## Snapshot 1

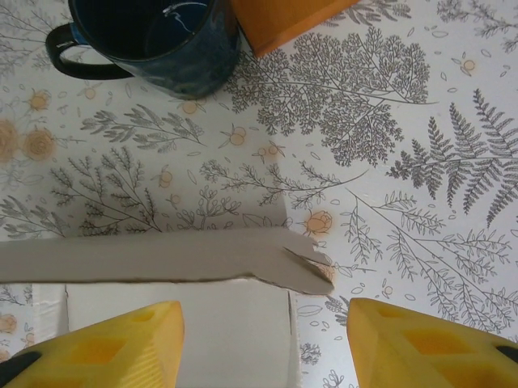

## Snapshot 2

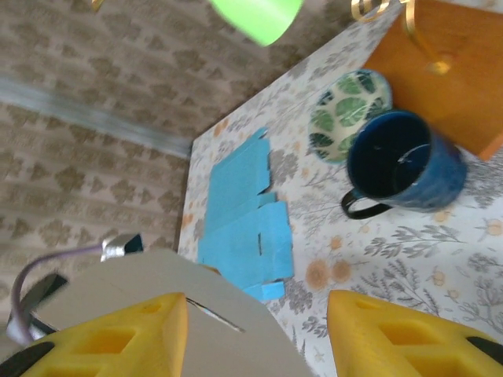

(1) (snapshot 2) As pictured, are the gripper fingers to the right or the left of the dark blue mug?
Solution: Left
